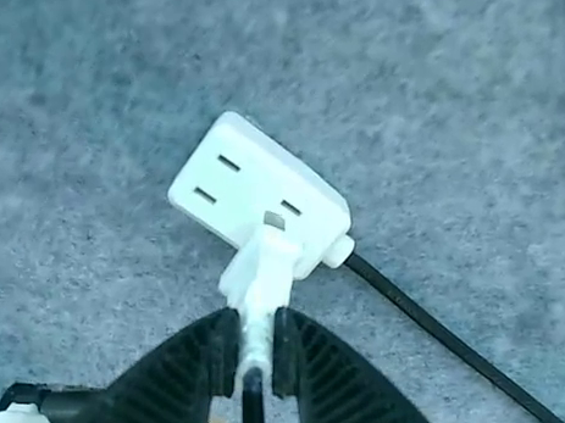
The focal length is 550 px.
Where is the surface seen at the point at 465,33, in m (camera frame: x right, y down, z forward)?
(0.050, -0.049, 0.151)

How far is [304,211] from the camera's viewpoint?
15.5 centimetres

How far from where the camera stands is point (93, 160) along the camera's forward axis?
17.4cm

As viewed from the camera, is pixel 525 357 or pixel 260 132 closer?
pixel 260 132

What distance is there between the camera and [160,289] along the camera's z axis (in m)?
0.189

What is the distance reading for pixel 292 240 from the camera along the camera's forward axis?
157 millimetres

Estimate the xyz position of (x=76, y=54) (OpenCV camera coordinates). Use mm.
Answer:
(-60, -45, 162)

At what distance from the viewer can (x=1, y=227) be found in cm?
18.5

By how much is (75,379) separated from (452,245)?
0.474 ft

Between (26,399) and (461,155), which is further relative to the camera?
(26,399)

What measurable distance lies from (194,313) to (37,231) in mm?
59

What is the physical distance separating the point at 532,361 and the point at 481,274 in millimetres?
40

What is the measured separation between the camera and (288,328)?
0.399ft

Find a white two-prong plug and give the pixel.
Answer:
(262, 268)

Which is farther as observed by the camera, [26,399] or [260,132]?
[26,399]

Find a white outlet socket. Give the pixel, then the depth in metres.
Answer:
(245,189), 0.153 metres

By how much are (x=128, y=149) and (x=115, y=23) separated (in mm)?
36

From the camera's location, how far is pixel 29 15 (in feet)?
0.522

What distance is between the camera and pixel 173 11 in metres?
0.155
